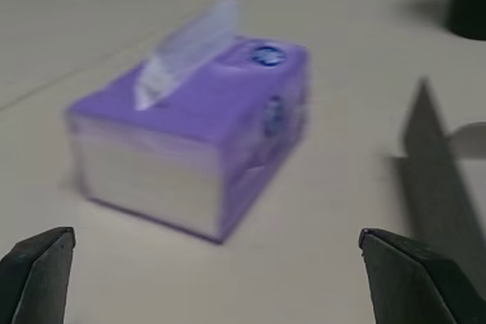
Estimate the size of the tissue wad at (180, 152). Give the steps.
Physical size ≈ 15.4 cm
Opposite edges: (79, 179), (304, 121)
Apparent size = √((304 - 79)² + (179 - 121)²) = 232 px
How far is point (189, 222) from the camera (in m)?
0.279
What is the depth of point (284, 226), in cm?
28.4
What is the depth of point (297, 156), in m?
0.337
